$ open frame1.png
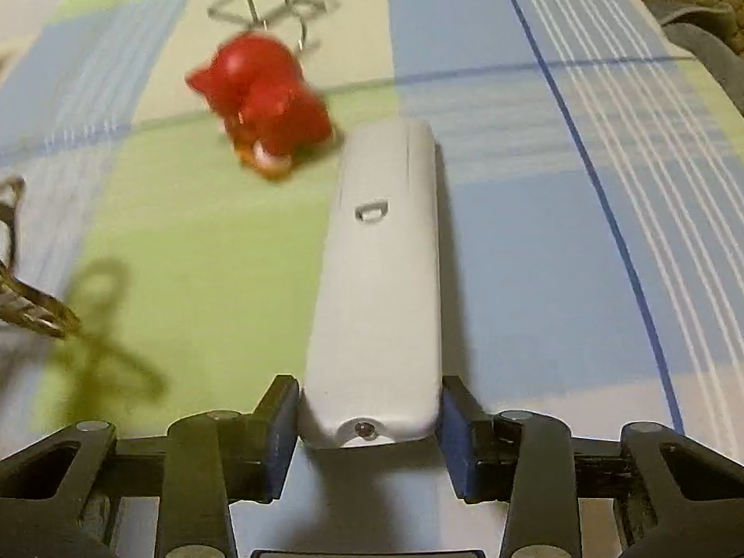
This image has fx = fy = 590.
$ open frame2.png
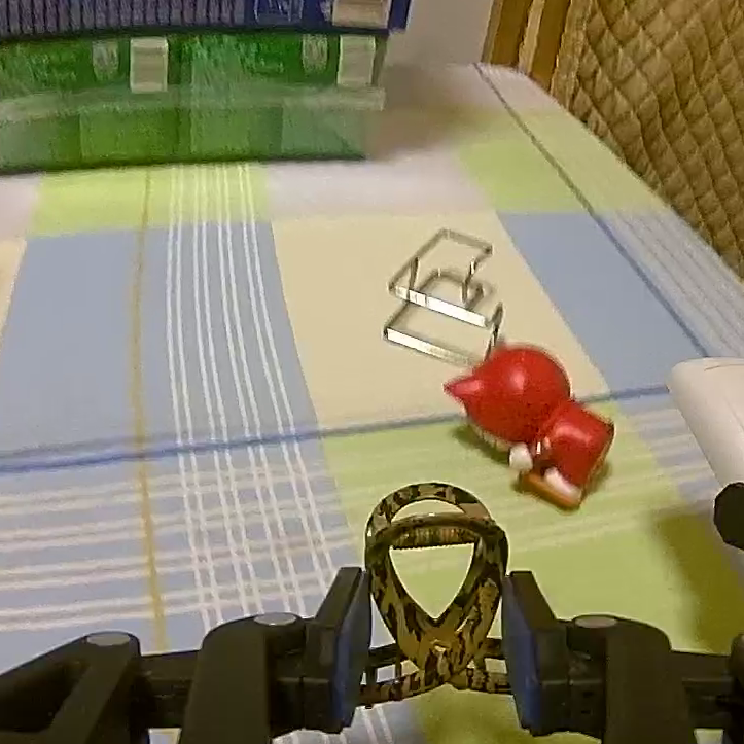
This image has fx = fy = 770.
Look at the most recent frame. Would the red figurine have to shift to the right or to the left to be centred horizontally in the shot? left
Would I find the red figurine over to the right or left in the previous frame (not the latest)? left
